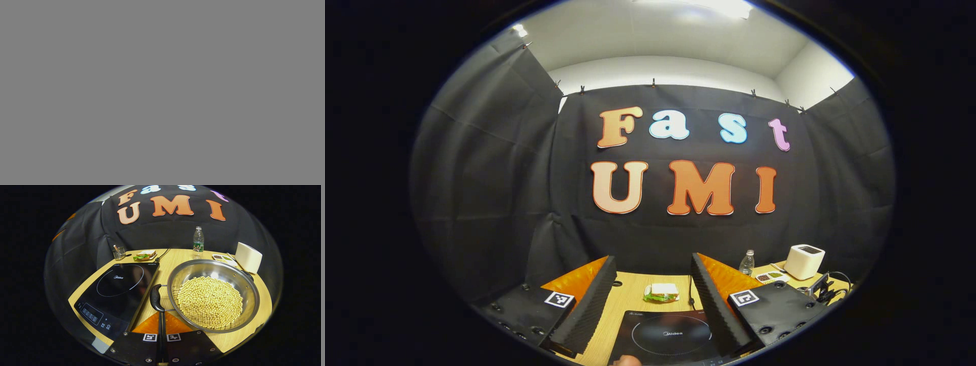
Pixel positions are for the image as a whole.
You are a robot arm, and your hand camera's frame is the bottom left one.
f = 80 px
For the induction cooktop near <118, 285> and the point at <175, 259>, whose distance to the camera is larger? When the induction cooktop near <118, 285> and the point at <175, 259> are compared by camera distance, the farther is the point at <175, 259>.
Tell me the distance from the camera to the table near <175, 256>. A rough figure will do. The range from the camera to the table near <175, 256> is 49 centimeters.
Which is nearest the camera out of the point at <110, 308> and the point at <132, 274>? Comparing how far the point at <110, 308> and the point at <132, 274> are from the camera, the nearer is the point at <110, 308>.
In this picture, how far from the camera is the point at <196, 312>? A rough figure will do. From the lens, the point at <196, 312> is about 17 centimeters away.
